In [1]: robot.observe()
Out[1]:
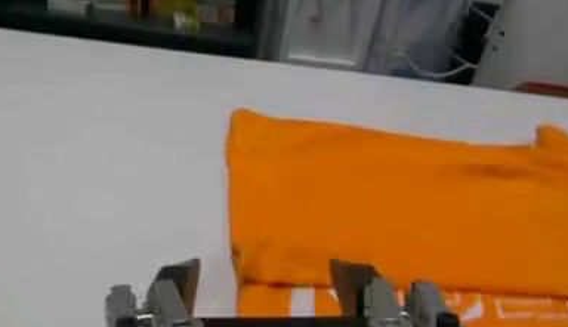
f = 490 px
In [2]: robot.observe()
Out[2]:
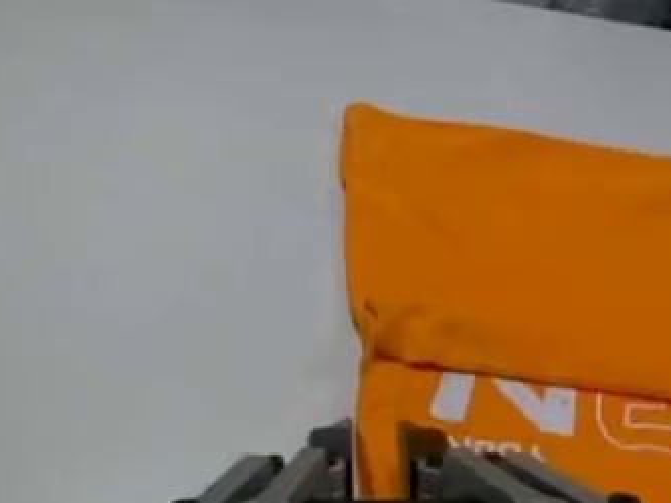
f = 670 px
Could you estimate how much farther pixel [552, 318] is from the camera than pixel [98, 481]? 9.5 cm
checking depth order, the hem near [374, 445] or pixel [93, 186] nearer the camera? the hem near [374, 445]
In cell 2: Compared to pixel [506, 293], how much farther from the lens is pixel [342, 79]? 16.6 cm
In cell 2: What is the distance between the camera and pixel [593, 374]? 30.1 cm
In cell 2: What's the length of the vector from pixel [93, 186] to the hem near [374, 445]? 20.9 cm
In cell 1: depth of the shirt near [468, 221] 40.0 cm
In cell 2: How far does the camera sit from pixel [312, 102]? 47.0 cm
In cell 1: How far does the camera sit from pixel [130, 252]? 30.5 cm
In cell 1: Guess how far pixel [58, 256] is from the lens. 29.0 cm
